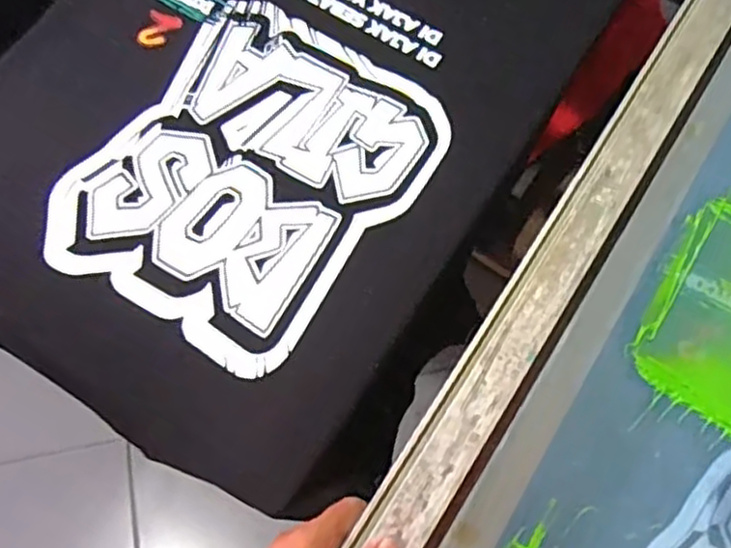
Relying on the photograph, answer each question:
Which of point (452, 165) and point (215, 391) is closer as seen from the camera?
point (215, 391)

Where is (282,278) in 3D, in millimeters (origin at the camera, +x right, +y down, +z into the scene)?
(-60, 3, 519)

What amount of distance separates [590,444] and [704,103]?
279 mm

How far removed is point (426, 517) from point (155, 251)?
265 mm

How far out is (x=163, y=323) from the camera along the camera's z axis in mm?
507

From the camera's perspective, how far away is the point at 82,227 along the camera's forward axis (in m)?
0.533

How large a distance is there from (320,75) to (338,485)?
0.317 meters

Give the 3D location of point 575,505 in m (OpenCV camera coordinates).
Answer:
(0.133, 0.146, 0.458)

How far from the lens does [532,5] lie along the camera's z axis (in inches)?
23.51

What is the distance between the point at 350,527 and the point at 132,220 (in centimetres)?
27.1

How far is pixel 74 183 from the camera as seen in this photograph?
1.782 feet

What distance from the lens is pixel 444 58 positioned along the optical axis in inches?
22.71

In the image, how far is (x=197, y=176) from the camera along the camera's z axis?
21.51 inches

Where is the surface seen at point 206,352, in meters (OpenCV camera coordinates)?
(-0.110, 0.054, 0.500)

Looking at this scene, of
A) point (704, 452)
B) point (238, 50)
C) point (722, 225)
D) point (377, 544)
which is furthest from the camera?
point (238, 50)

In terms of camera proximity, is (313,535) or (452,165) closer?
(313,535)

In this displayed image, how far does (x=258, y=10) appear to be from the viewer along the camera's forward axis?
1.949 feet

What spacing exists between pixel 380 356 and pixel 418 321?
3.6 centimetres

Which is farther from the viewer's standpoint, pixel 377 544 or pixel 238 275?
pixel 238 275

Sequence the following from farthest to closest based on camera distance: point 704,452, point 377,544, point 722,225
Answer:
point 722,225 > point 704,452 > point 377,544

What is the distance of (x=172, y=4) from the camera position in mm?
596

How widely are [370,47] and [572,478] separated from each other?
14.27 inches

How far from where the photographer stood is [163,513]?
1.347 m
